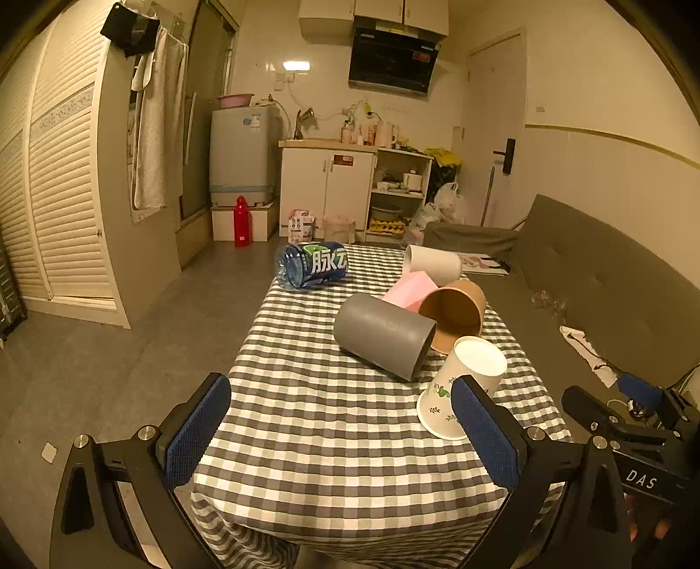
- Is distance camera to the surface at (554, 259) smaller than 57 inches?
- yep
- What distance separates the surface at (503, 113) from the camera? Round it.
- In this image, the depth of the surface at (503, 113) is roughly 128 centimetres.
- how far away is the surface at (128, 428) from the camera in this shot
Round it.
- In camera coordinates, the surface at (128, 428) has a depth of 59 centimetres.
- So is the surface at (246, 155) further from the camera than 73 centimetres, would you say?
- yep
